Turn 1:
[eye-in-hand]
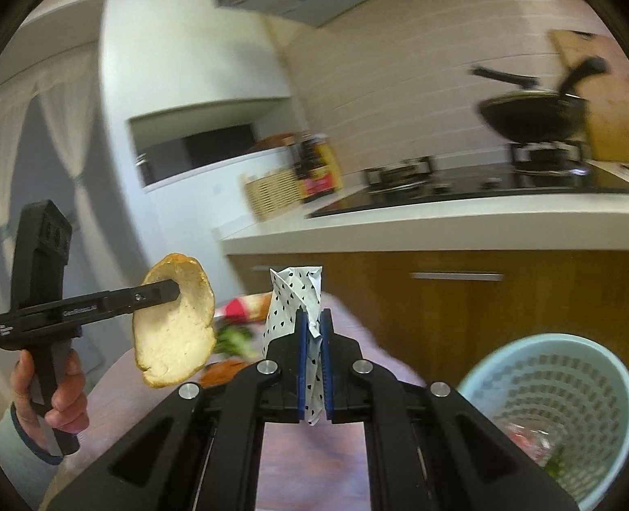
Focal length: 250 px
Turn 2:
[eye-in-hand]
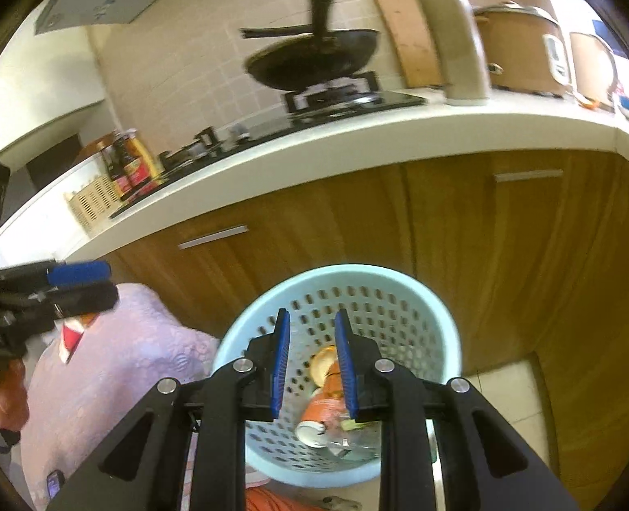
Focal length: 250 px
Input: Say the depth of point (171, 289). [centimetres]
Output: 50.1cm
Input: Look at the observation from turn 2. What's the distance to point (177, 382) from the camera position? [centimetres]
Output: 6.7cm
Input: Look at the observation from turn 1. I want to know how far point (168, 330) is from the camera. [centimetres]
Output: 17.7cm
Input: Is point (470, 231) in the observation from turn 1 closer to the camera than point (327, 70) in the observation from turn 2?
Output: Yep
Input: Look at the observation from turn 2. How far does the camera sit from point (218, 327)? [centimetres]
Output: 57.4cm
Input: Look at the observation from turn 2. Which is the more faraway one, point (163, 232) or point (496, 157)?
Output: Point (163, 232)
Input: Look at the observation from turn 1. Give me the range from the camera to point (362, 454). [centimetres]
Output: 16.2cm
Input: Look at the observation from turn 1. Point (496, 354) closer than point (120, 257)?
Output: Yep
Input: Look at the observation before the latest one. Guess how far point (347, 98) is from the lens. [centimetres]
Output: 88.2cm
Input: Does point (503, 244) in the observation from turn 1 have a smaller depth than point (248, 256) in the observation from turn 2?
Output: Yep
